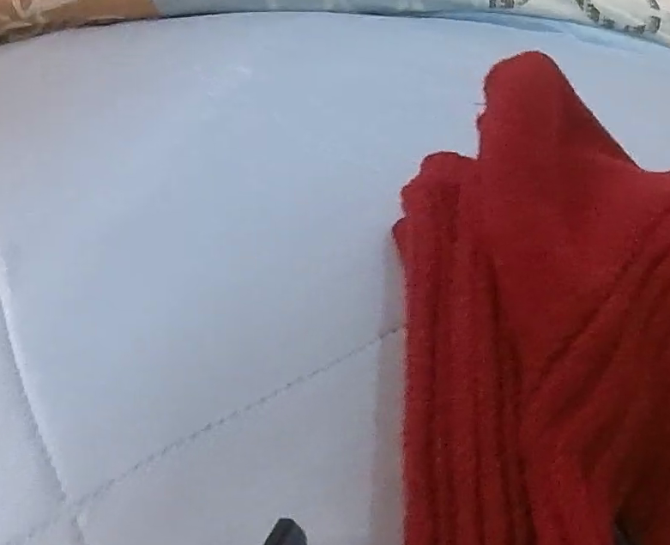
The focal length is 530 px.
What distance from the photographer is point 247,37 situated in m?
0.58

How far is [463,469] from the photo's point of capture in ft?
0.36

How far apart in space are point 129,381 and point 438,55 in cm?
46.4

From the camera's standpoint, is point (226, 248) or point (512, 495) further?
point (226, 248)

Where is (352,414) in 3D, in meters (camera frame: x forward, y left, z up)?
(0.178, -0.005, -0.049)

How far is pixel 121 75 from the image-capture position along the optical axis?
0.50 m

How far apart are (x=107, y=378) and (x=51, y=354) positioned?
3.6 centimetres

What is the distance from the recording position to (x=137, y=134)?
0.37 m

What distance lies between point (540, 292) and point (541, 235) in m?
0.02

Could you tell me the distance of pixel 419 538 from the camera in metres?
0.10

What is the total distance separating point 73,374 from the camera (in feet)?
0.64

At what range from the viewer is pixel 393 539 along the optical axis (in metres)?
0.14

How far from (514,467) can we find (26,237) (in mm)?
288

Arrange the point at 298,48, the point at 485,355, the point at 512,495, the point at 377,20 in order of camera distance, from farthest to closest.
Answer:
1. the point at 377,20
2. the point at 298,48
3. the point at 485,355
4. the point at 512,495

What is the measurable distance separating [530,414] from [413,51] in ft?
1.64

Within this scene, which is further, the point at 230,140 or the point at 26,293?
the point at 230,140

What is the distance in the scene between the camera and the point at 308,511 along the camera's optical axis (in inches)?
5.90

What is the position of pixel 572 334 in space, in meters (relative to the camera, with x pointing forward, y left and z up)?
(0.121, -0.058, -0.014)

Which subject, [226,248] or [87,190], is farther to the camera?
[87,190]

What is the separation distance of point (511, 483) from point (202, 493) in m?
0.10

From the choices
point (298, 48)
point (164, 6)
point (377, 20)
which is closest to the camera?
point (298, 48)

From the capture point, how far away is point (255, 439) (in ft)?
0.56

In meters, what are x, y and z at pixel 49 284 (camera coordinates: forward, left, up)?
(0.240, 0.145, 0.001)
